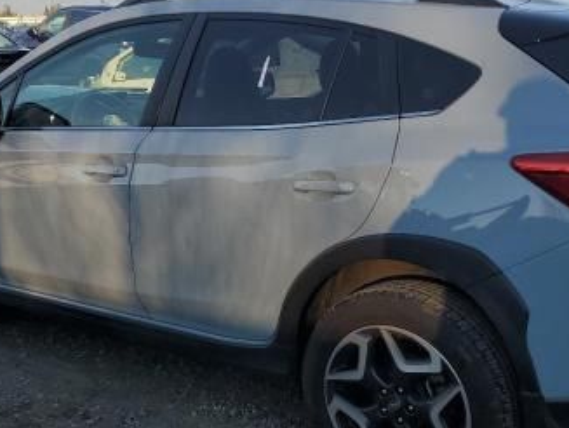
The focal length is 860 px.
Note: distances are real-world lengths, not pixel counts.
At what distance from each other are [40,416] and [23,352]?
2.49 ft

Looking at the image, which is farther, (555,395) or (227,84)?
(227,84)

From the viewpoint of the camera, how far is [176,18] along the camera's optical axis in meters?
3.55

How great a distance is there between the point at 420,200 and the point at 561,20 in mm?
746

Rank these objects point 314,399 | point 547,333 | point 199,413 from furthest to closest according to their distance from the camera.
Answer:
point 199,413 > point 314,399 > point 547,333

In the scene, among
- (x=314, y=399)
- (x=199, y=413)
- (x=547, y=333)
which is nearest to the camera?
(x=547, y=333)

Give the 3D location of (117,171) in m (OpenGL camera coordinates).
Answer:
(-0.68, 0.17, -3.48)

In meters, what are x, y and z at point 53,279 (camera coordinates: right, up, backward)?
(-1.05, -0.30, -3.86)

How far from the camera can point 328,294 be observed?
3.08 m

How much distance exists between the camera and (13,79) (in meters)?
4.01

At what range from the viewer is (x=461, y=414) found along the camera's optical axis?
2785mm

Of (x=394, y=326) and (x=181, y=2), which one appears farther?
(x=181, y=2)

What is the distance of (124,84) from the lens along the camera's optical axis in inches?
147

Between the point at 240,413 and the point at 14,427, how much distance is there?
3.16 feet

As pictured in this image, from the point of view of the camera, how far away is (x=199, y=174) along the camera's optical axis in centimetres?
323

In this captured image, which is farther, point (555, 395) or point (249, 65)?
point (249, 65)

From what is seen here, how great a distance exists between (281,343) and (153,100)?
1.12 m

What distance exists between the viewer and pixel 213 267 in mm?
3268

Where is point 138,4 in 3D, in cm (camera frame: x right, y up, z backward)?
(-64, 92, -377)

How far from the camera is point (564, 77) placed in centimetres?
263

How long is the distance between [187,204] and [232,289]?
37 centimetres

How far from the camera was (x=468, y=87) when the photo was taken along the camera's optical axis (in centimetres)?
275

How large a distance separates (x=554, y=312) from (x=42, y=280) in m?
2.36
